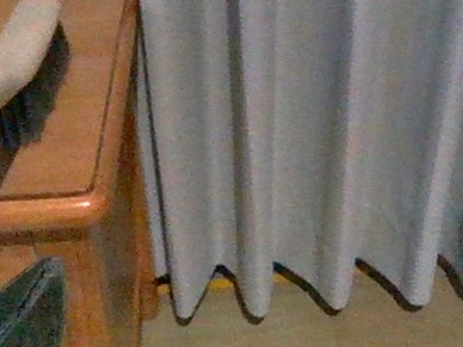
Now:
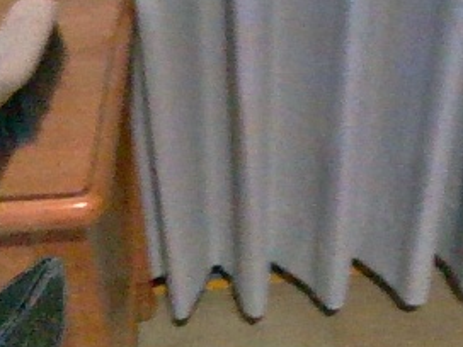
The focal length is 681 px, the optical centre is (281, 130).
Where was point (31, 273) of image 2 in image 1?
on the gripper
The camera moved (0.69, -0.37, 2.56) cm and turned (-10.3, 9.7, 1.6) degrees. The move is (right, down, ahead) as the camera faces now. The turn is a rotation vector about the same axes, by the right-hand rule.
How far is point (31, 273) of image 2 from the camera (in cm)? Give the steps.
Match in image 1: it moves with the camera, so can't triangulate
Depth by eye ≈ 9.5 cm
